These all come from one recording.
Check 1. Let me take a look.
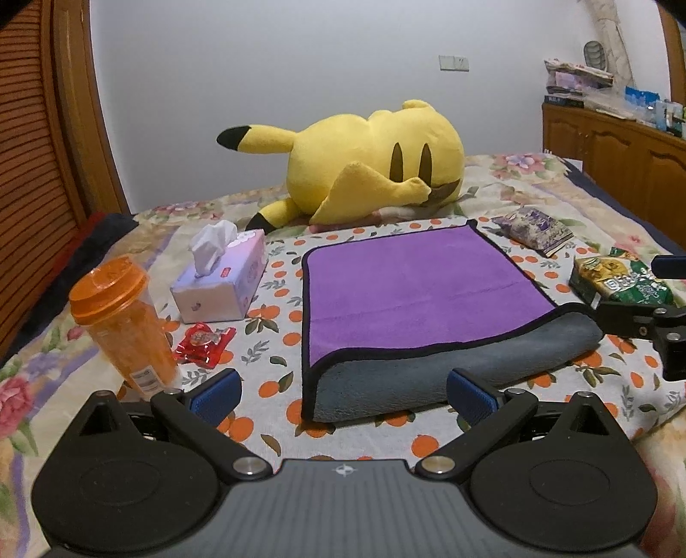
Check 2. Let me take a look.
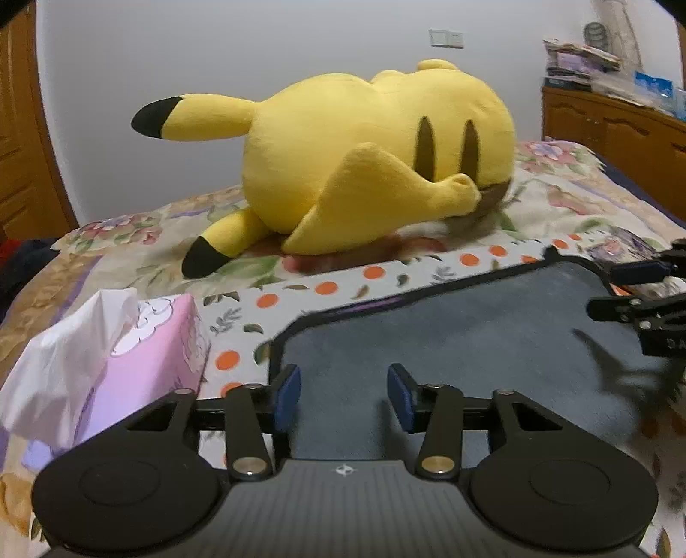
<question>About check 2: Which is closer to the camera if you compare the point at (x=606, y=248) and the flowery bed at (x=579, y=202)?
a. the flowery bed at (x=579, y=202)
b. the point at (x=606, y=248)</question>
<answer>b</answer>
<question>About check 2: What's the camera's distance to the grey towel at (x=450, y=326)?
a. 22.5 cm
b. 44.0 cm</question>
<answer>a</answer>
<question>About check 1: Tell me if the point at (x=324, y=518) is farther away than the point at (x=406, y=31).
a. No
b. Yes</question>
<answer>a</answer>
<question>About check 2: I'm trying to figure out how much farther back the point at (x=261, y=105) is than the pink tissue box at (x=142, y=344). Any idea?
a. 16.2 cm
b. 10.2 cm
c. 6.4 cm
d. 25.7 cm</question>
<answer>a</answer>
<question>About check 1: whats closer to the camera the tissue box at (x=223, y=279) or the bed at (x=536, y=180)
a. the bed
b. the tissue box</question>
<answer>b</answer>
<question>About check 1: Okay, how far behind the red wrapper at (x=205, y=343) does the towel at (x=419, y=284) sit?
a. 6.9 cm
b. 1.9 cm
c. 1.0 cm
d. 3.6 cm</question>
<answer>a</answer>
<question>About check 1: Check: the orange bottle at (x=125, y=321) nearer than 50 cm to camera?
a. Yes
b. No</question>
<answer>a</answer>
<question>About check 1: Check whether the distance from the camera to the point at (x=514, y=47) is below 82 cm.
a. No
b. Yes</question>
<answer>a</answer>
